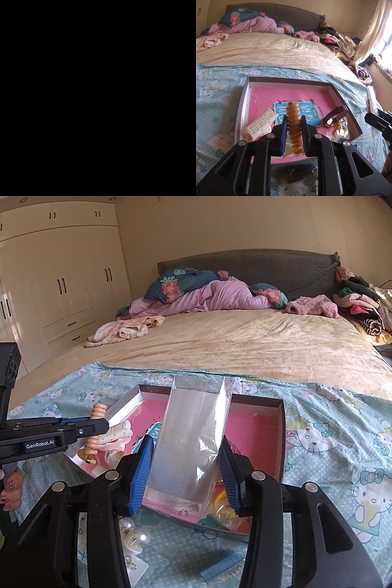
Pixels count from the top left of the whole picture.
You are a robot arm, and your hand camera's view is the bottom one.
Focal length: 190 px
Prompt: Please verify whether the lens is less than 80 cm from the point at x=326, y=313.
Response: no

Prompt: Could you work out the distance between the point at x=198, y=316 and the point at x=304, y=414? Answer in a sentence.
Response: It comes to 112.8 cm.

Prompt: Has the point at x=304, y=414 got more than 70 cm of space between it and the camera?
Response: no

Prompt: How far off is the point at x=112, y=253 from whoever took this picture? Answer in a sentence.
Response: Its depth is about 204.2 cm.

